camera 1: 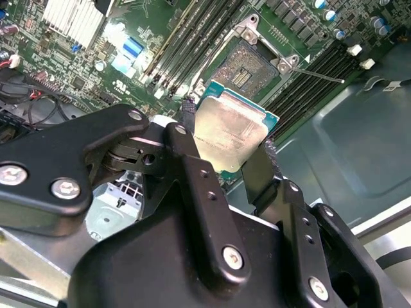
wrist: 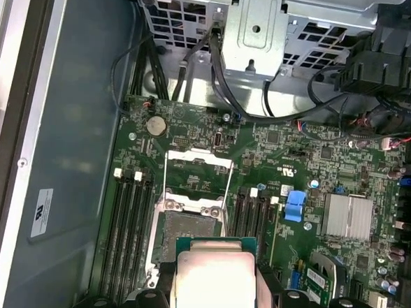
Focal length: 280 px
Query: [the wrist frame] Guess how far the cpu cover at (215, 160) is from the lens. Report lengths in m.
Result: Around 0.242 m.
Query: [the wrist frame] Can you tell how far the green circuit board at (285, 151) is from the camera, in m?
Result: Around 0.293 m.
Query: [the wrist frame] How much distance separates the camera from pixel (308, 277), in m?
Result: Around 0.250 m.
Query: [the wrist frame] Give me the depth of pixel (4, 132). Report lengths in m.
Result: Around 0.138 m.
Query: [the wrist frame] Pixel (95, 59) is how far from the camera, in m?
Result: Around 0.211 m.
